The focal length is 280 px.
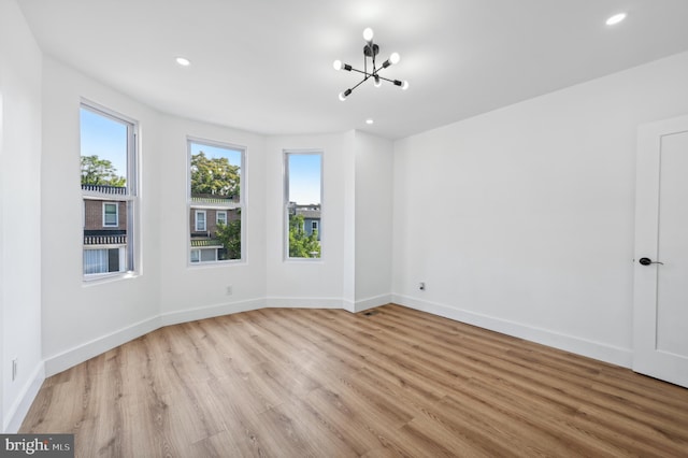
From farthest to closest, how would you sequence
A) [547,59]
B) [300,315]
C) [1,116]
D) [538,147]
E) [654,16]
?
[300,315] → [538,147] → [547,59] → [654,16] → [1,116]

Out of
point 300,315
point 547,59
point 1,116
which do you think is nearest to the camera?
point 1,116

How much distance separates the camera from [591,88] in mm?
2887

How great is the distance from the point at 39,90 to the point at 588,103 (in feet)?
16.7

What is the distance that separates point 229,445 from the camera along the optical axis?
5.70ft

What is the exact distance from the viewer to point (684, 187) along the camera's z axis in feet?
7.84

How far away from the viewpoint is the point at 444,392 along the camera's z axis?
7.52 feet

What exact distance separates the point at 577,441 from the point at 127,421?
295 centimetres

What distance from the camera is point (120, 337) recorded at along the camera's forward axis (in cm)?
317

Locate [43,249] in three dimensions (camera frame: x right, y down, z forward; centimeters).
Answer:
(-261, 18, 246)

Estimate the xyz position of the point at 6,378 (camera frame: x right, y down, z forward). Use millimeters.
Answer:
(-2141, 953, 1798)

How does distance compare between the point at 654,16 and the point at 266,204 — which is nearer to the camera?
the point at 654,16

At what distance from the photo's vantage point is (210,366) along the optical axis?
2.73 meters

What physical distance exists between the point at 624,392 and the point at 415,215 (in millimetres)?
3031

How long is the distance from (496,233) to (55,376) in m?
4.83

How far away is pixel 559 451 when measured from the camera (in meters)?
1.69

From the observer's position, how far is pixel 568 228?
3055 millimetres

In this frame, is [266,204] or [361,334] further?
[266,204]

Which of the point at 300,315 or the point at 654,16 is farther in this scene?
the point at 300,315

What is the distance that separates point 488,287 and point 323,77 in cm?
324

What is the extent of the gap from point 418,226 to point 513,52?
8.72 feet

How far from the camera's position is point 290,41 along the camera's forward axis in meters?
2.27

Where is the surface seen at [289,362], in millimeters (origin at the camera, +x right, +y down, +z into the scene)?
(-537, 1323, 2797)
